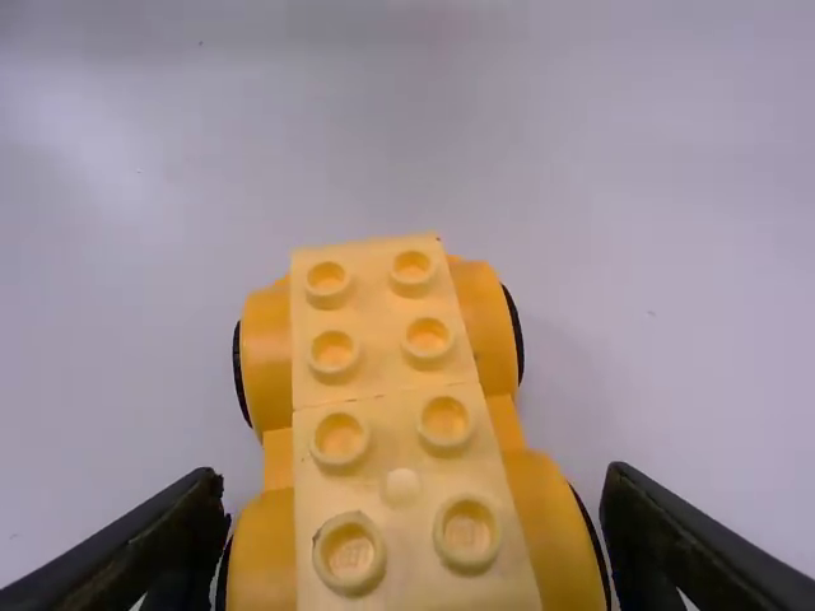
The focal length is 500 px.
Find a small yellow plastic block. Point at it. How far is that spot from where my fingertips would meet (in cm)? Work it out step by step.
Where the fingertips would meet: pixel (412, 494), depth ≈ 9.5 cm
Small yellow plastic block: pixel (405, 522), depth ≈ 6.9 cm
Ahead = object depth − fingertip depth = 6.9 − 9.5 = -2.6 cm
Right of the fingertips ≈ -0.1 cm
Down from the fingertips ≈ -0.5 cm
Distance = √(ahead² + right² + down²) = √((-2.6)² + (-0.1)² + (-0.5)²) = 2.6 cm
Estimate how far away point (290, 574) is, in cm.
7.1
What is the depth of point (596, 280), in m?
0.15
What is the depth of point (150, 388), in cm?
13.2
